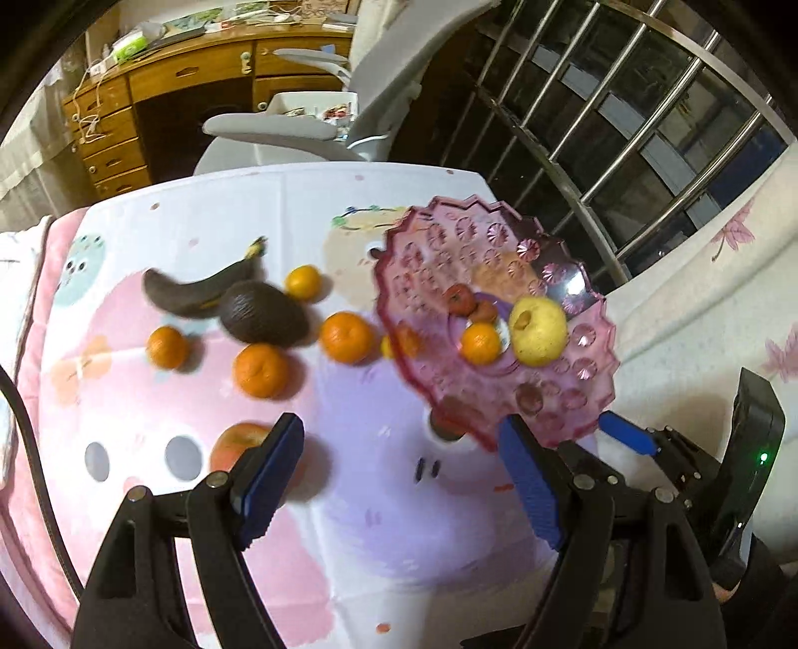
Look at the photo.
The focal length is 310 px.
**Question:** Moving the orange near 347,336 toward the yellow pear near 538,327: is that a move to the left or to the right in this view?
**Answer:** right

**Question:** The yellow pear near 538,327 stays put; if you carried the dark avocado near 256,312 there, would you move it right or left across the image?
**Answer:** right

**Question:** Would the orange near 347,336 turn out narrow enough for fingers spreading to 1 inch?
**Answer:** no

